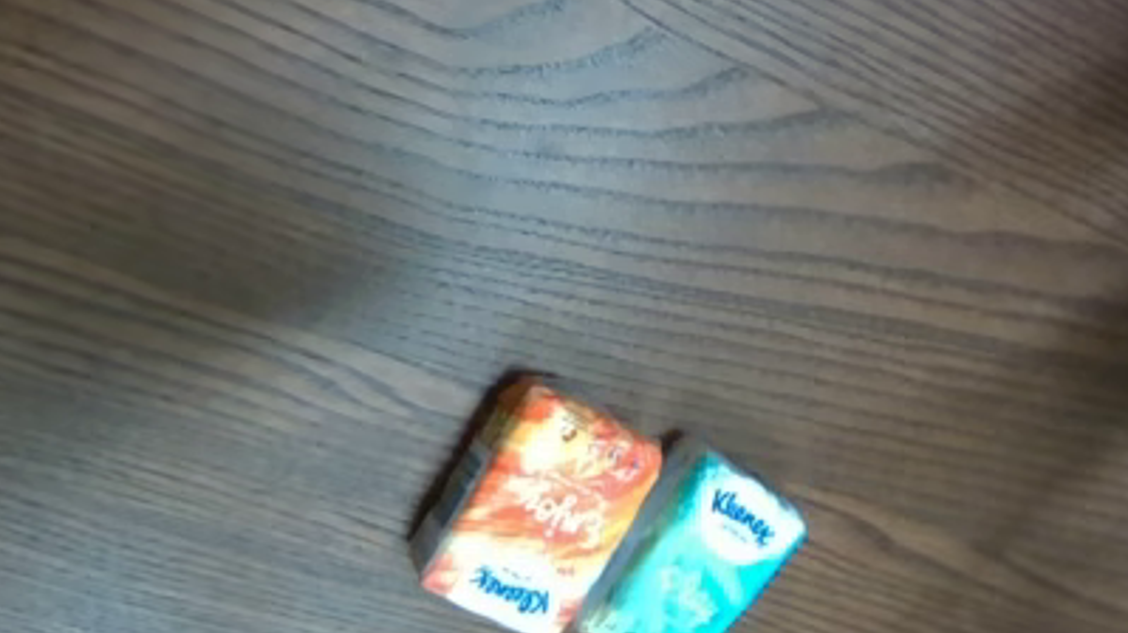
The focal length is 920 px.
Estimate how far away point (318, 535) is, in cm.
30.6
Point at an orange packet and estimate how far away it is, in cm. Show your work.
Pixel: (524, 524)
Edge pixels: (473, 611), (596, 407)
Span in pixels = √((596 - 473)² + (611 - 407)²) = 238 px
Physical span ≈ 7.6 cm
Depth = focal length × physical span / span in pixels = 920 × 7.6 / 238 = 29.4 cm
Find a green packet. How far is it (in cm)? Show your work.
Pixel: (713, 541)
Edge pixels: (633, 530), (747, 604)
Span in pixels = √((747 - 633)² + (604 - 530)²) = 136 px
Physical span ≈ 4.7 cm
Depth = focal length × physical span / span in pixels = 920 × 4.7 / 136 = 31.8 cm
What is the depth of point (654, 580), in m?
0.299
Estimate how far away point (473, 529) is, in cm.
28.5
